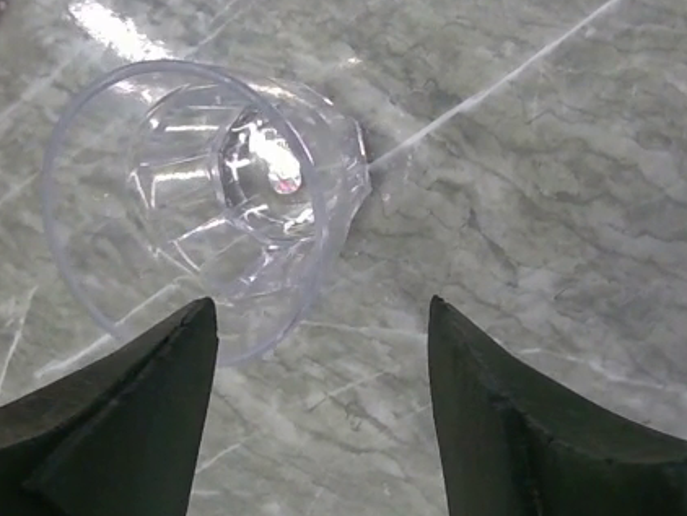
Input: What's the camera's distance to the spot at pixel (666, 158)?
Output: about 21.4 cm
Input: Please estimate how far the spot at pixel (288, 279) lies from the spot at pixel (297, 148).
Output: about 5.5 cm
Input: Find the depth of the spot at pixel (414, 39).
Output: about 22.4 cm
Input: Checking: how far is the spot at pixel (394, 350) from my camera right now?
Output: about 26.1 cm
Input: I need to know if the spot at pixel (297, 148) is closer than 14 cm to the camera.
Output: no
